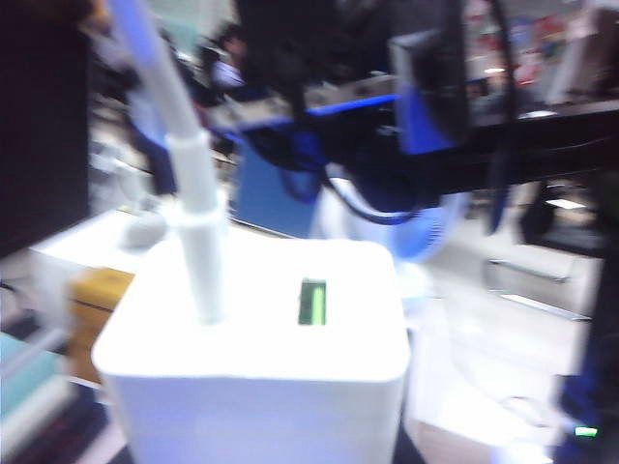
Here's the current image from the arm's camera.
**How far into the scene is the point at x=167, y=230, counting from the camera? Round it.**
Somewhere near 65 cm.

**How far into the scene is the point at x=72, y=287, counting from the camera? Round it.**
Somewhere near 50 cm.

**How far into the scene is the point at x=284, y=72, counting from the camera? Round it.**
Somewhere near 20 cm.

